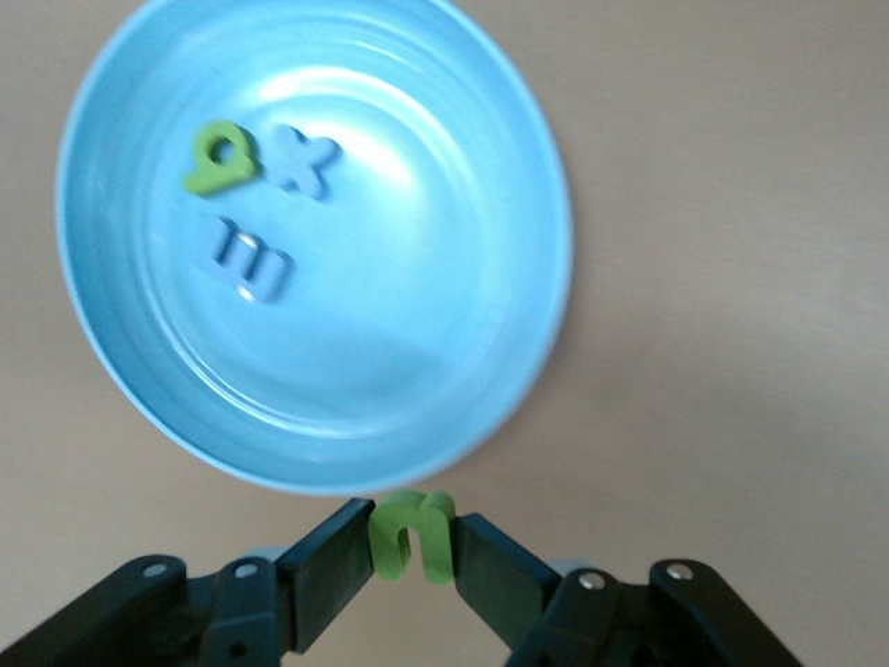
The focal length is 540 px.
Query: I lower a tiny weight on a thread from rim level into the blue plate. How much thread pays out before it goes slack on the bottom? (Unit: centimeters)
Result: About 2.3 centimeters.
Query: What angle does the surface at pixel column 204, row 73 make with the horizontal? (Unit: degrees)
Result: About 23°.
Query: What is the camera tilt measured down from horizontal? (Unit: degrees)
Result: About 75°.
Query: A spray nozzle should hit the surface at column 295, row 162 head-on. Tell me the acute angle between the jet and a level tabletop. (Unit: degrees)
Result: About 87°.
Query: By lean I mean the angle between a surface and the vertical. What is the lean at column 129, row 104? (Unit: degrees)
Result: About 42°.
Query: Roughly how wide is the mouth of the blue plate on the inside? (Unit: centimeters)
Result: About 18.9 centimeters.
